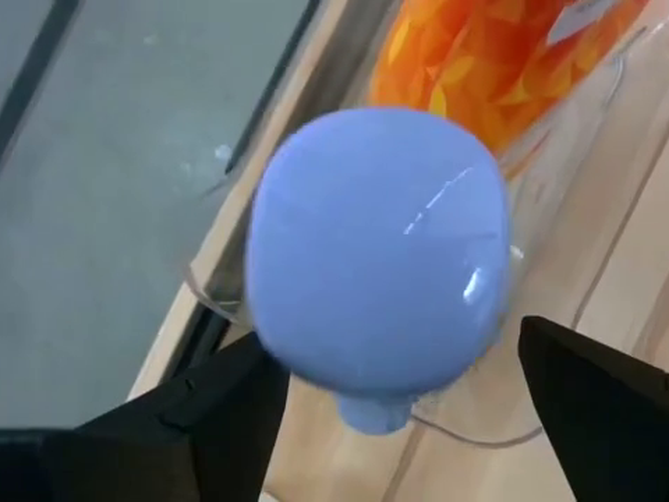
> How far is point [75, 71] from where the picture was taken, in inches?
~52.2 inches
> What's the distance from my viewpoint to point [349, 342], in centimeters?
~7.4 centimeters
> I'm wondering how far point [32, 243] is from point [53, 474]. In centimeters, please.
~150.6 centimeters
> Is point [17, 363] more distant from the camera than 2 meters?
No
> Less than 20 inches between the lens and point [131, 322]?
No
